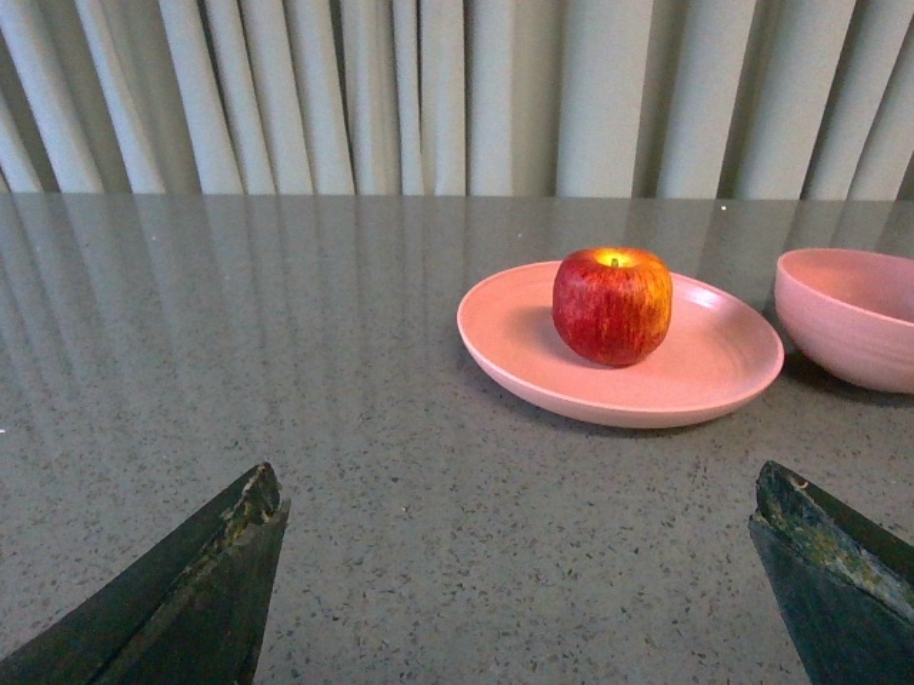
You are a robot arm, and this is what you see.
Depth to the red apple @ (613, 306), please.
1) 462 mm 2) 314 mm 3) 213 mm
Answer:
2) 314 mm
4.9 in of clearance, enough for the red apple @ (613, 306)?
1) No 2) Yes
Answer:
2) Yes
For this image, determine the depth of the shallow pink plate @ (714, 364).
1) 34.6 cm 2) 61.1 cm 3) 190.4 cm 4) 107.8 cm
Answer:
1) 34.6 cm
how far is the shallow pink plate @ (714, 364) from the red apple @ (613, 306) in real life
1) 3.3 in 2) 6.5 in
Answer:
1) 3.3 in
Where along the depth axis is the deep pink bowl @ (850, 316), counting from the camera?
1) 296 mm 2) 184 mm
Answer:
1) 296 mm
